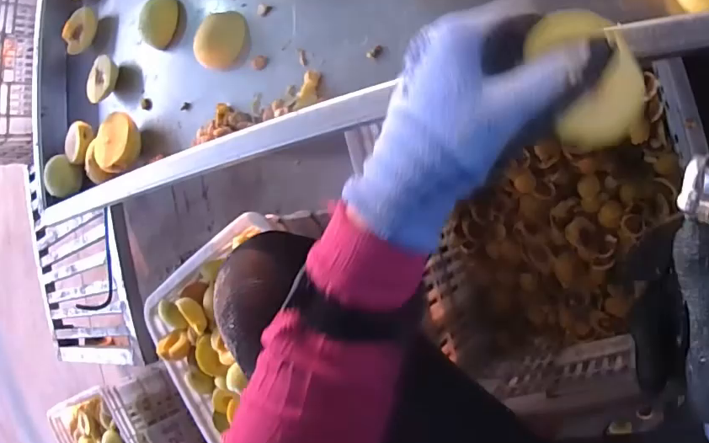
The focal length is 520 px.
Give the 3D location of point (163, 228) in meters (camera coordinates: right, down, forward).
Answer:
(-0.468, 0.018, 1.199)

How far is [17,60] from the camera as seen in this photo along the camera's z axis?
912 mm

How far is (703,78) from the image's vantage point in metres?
0.506

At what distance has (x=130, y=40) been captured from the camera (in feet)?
1.951

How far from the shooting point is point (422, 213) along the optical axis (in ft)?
0.759

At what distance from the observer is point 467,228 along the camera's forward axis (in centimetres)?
68.8

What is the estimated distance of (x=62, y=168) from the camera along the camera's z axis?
2.030 ft

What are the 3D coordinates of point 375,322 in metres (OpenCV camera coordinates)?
(0.010, 0.054, 0.275)

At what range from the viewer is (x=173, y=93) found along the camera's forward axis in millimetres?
536

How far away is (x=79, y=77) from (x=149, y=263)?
0.656 metres

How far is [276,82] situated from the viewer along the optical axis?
1.495ft

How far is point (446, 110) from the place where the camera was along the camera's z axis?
0.717 ft

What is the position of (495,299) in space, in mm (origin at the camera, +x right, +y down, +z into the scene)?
(197, 112, 706)
